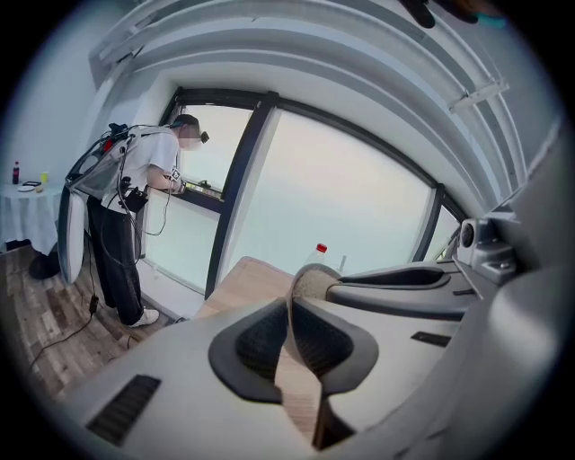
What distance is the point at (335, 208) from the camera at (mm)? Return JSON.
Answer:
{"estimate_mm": 930}
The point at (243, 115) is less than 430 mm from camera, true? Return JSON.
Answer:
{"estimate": false}
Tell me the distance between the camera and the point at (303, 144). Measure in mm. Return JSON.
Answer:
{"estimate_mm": 864}
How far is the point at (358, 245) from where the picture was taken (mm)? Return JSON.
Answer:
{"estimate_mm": 971}
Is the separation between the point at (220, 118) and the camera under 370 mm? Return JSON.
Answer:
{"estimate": false}
